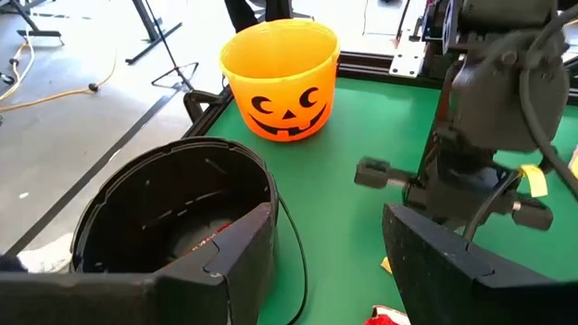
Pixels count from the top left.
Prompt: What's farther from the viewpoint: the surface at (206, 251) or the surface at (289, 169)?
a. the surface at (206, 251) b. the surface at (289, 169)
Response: b

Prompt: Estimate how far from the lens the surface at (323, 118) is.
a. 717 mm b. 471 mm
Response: b

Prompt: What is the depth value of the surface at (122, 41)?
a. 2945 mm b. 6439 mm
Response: a

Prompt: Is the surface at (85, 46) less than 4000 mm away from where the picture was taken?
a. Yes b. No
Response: a

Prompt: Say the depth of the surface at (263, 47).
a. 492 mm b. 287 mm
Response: a

